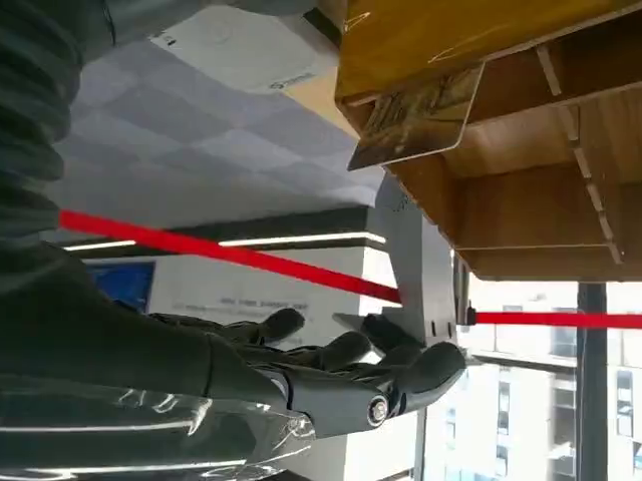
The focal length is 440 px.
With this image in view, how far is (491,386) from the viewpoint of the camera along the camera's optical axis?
3497mm

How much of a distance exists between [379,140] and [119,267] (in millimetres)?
6484

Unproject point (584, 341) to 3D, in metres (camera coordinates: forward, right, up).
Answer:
(2.893, 1.846, -0.707)

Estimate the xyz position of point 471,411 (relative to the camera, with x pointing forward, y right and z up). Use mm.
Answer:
(3576, 1284, -1452)

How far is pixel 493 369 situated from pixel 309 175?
221.2 cm

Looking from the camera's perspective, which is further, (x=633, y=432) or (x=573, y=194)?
(x=633, y=432)

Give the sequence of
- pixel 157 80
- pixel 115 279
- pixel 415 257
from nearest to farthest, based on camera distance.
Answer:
pixel 415 257
pixel 157 80
pixel 115 279

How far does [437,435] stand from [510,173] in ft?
13.058

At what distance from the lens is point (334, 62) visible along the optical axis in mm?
262

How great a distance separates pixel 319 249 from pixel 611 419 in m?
2.467

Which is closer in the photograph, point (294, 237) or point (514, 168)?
point (514, 168)

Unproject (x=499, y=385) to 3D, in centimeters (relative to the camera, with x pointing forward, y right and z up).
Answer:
(345.7, 146.9, -119.4)

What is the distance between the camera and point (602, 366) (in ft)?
9.227

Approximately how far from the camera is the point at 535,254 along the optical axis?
0.284 metres

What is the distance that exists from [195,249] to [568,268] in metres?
0.765

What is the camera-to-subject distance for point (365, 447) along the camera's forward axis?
315.1 centimetres

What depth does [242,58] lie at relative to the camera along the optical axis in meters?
0.261

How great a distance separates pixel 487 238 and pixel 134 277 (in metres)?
5.976

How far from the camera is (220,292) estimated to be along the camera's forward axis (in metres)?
4.371

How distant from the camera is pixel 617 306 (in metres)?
2.928

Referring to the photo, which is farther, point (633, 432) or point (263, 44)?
point (633, 432)

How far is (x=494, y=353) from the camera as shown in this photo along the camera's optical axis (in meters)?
3.466

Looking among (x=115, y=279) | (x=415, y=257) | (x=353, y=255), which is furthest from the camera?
(x=115, y=279)
